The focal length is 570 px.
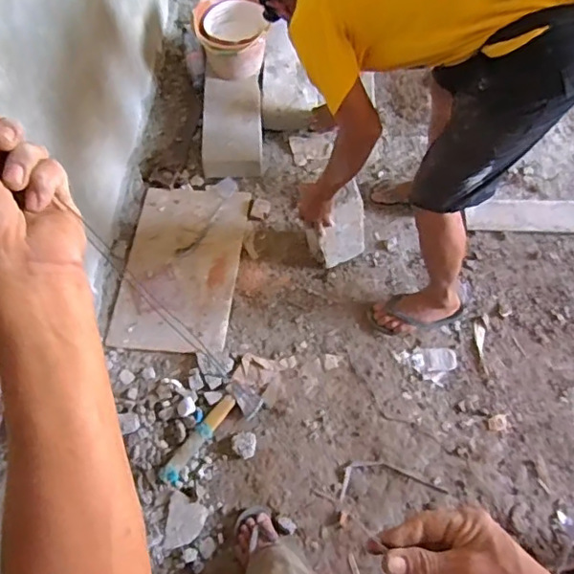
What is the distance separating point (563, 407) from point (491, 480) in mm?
293

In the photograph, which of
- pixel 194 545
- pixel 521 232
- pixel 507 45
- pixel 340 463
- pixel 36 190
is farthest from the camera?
pixel 521 232

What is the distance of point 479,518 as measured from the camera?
44.6 cm

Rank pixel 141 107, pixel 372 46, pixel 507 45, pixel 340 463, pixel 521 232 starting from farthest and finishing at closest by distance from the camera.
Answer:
pixel 141 107 > pixel 521 232 > pixel 340 463 > pixel 372 46 > pixel 507 45

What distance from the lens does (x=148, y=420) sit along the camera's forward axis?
1.517 metres

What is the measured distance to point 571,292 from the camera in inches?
65.89

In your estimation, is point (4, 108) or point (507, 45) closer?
point (507, 45)

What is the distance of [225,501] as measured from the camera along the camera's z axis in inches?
56.72

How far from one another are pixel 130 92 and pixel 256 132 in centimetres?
43.7

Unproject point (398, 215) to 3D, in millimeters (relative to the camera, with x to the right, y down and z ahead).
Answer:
(368, -235, 1871)

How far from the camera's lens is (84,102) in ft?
5.118

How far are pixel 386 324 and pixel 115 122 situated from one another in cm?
104.1

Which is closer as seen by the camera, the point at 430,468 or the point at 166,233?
the point at 430,468

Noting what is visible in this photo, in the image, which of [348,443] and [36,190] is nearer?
[36,190]

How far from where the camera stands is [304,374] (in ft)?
5.394

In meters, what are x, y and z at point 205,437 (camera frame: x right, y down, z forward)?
(-0.218, 0.401, 1.509)

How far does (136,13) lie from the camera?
188.3 cm

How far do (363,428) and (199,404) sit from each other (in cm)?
45.7

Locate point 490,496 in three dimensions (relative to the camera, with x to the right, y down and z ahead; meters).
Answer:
(0.525, 0.540, 1.465)

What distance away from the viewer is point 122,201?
6.034ft

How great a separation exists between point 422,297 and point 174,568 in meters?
0.953

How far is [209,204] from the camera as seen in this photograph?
189.7 centimetres

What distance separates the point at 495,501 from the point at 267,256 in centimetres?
95.3
